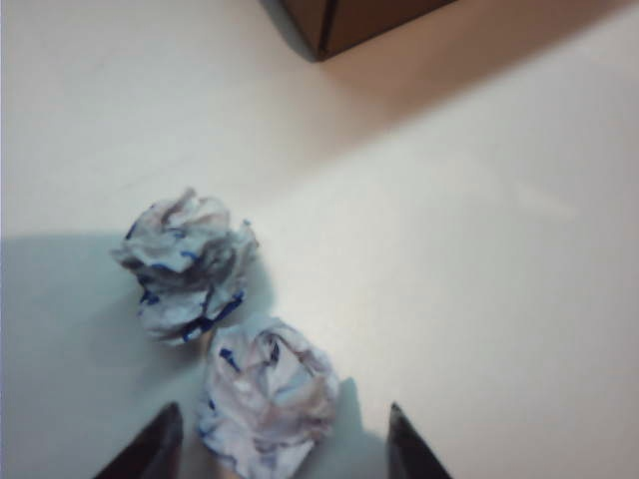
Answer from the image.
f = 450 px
> Looking at the gripper, is the box located at (333, 25) off to its left or its right?
right
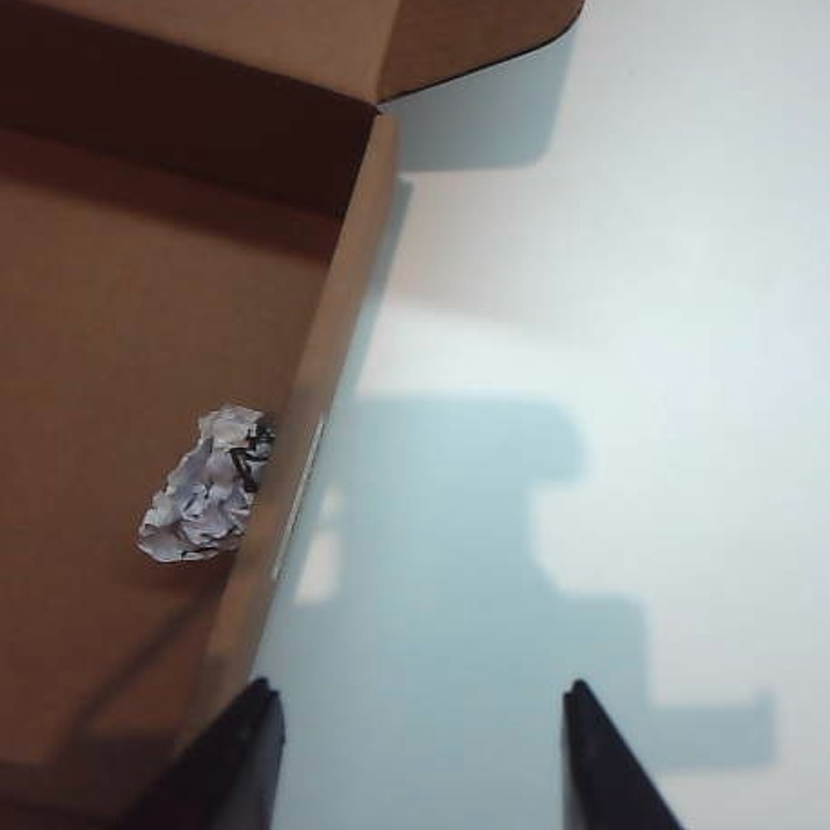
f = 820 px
> Looking at the gripper, is the box located at (156, 145) off to its left or its right?
left
